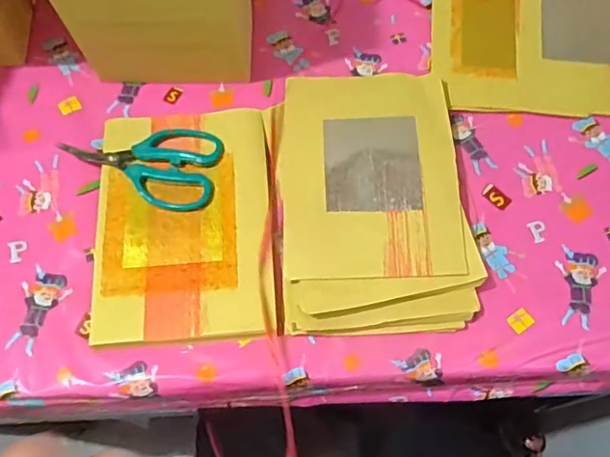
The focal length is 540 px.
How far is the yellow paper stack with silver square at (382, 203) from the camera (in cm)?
51.7
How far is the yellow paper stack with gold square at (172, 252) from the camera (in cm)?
51.3
